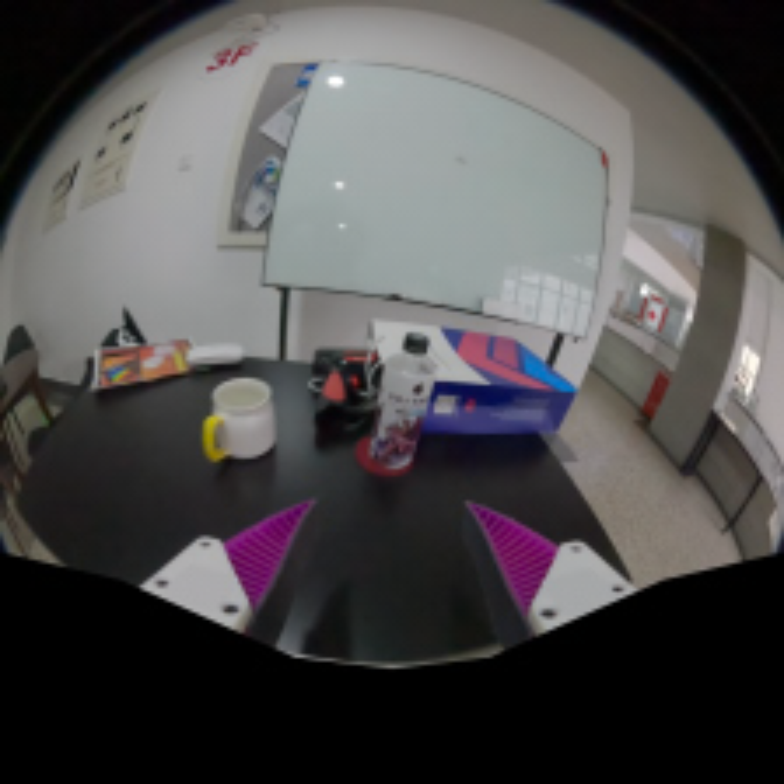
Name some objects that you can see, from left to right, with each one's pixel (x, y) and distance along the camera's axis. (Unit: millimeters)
- white mug: [243, 425], 357 mm
- black and red device: [341, 376], 555 mm
- red coaster: [362, 449], 459 mm
- whiteboard: [404, 183], 770 mm
- clear plastic bottle: [407, 379], 360 mm
- blue cardboard box: [488, 383], 515 mm

